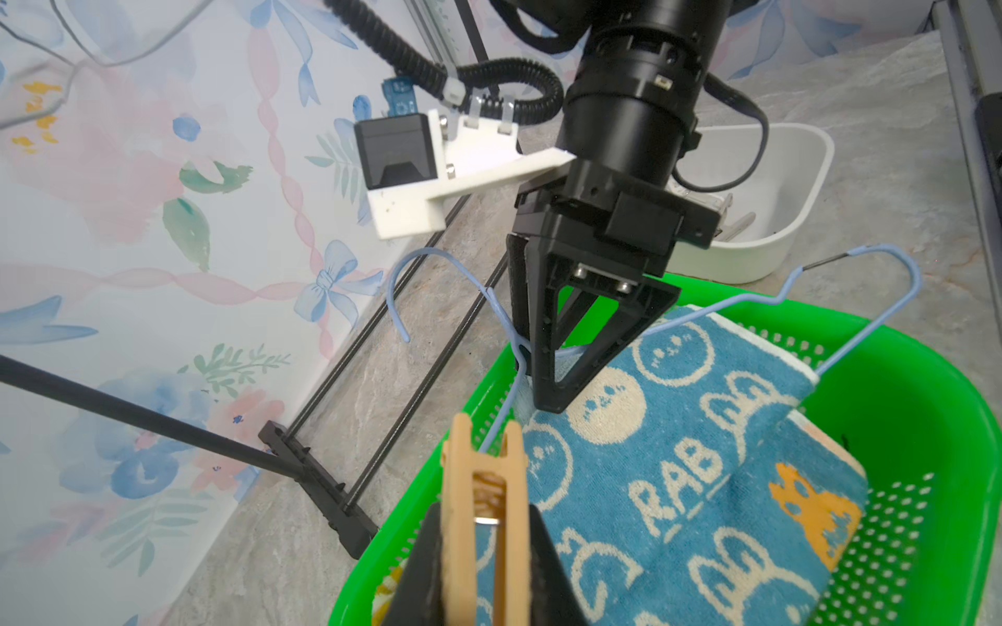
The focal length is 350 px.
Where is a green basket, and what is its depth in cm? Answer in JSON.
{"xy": [895, 402], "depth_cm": 19.5}
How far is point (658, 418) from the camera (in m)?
0.214
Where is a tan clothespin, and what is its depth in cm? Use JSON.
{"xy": [485, 488], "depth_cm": 8.7}
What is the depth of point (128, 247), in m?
0.422
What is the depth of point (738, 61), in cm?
55.7
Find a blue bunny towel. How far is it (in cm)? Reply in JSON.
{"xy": [697, 496], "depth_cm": 18.6}
